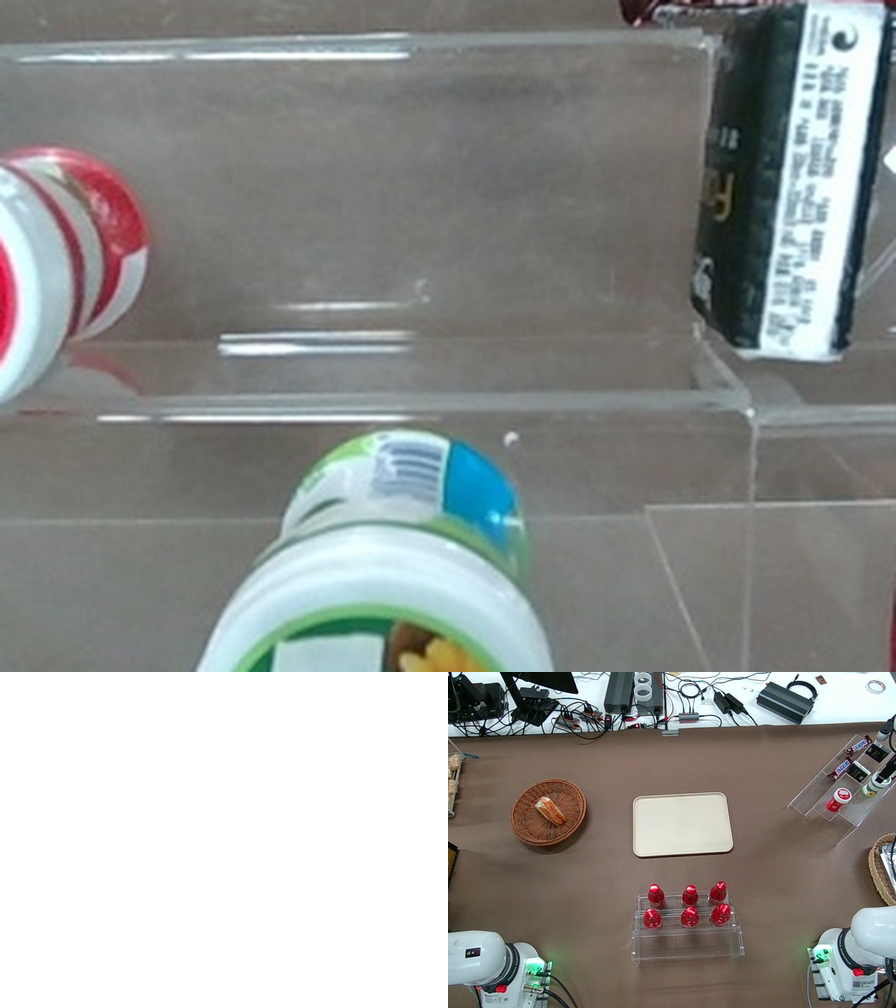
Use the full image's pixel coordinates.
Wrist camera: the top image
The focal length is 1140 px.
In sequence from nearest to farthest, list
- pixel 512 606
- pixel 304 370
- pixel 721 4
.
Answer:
1. pixel 512 606
2. pixel 721 4
3. pixel 304 370

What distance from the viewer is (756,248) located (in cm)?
23.9

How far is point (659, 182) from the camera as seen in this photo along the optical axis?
14.41 inches

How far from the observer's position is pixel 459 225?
376 millimetres

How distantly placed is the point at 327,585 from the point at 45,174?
5.61 inches

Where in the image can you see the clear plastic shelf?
(228, 474)

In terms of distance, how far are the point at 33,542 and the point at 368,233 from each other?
159 millimetres

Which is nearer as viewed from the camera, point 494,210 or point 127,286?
point 127,286

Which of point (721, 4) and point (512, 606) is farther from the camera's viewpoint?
point (721, 4)

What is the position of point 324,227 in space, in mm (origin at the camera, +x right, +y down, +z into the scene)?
(-41, -36, 374)

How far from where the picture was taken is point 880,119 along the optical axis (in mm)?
234

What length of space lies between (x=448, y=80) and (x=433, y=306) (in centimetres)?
7.5

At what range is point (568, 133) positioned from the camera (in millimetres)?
367

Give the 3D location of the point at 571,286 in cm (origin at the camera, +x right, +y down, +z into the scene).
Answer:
(4.1, -1.7, 37.7)

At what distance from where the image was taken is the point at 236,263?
375mm

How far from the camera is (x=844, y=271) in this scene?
238mm

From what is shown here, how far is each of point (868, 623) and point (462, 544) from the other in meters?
0.119

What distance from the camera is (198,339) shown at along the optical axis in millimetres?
376
